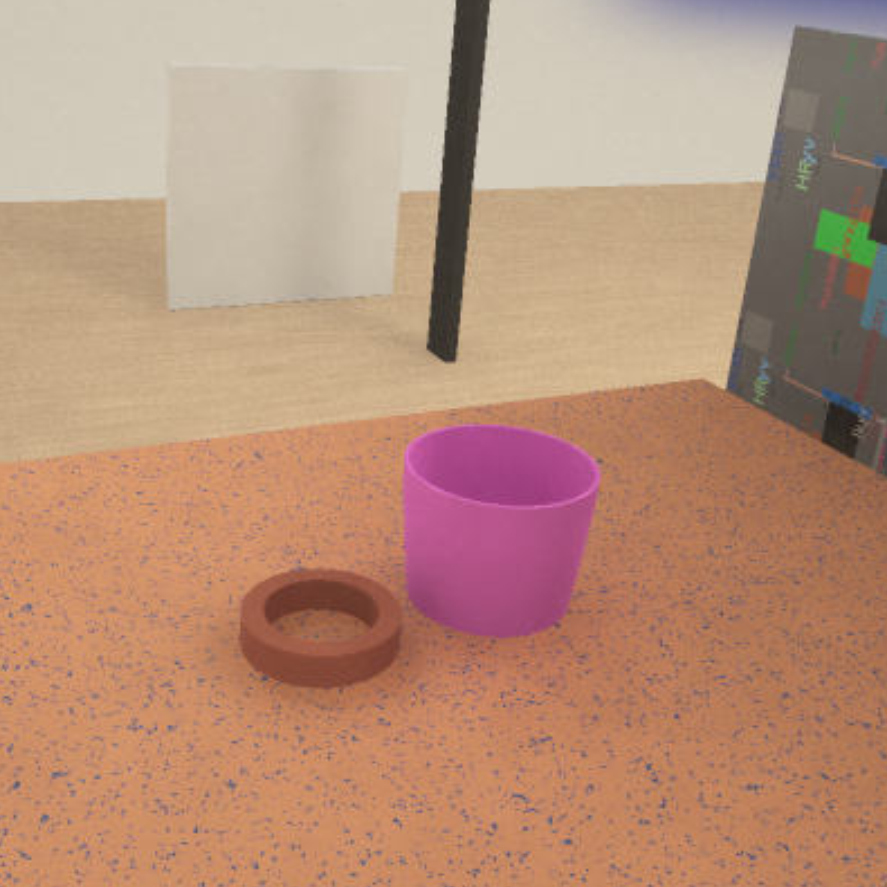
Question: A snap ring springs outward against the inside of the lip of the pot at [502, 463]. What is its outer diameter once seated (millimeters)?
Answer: ~130 millimeters.

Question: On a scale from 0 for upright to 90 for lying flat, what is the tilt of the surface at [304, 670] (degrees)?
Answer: ~0 degrees.

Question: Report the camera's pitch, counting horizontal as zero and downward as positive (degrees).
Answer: ~24 degrees.

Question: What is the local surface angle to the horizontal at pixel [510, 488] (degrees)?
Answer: ~85 degrees.

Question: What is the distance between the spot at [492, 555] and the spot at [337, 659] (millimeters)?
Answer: ~122 millimeters.

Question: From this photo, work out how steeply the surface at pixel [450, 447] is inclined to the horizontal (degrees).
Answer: ~87 degrees.

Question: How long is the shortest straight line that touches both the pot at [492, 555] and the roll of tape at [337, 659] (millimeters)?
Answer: ~24 millimeters.

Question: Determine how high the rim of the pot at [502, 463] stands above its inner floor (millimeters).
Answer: ~99 millimeters.

